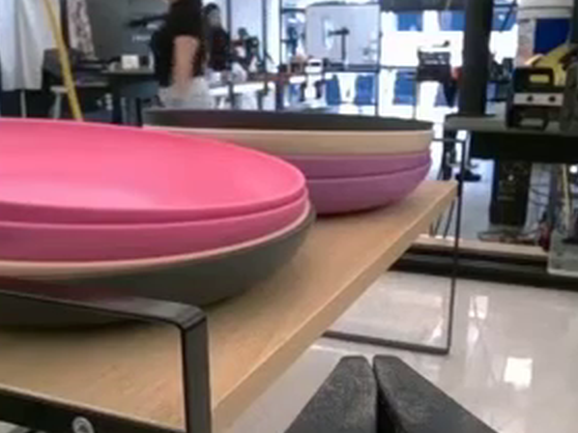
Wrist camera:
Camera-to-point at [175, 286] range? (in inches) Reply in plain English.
That's 9.5in.
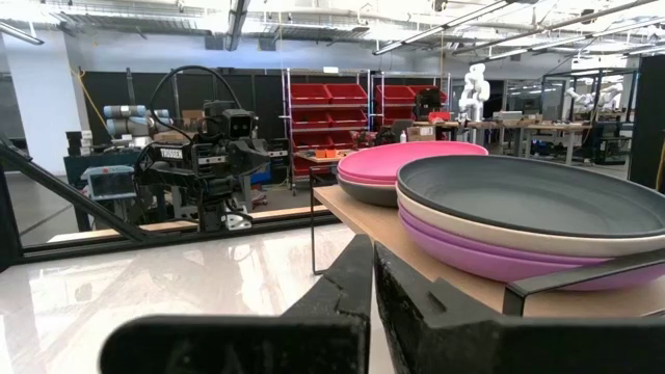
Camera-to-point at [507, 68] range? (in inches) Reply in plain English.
That's 211.3in.
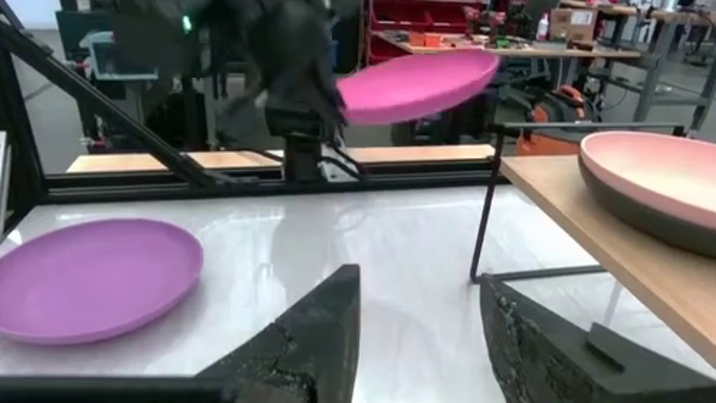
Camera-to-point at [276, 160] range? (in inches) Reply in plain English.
That's 29.0in.
